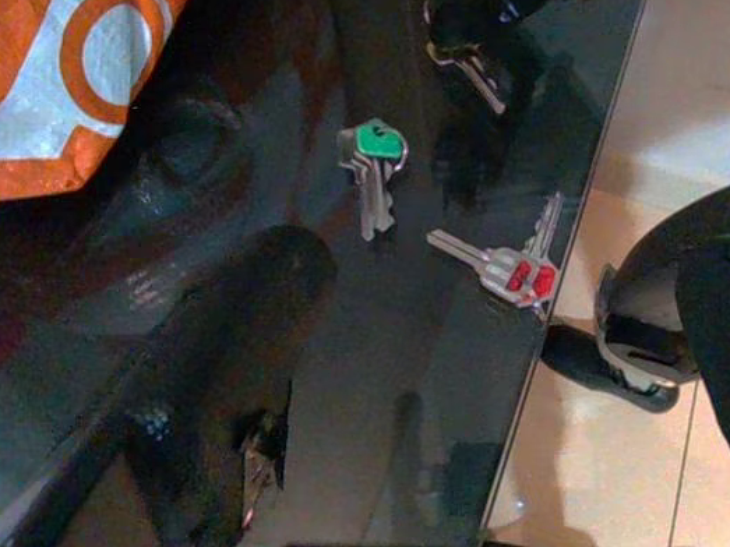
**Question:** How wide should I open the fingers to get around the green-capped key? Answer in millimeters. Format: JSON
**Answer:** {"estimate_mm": 20}

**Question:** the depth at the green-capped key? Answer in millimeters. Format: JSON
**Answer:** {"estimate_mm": 246}

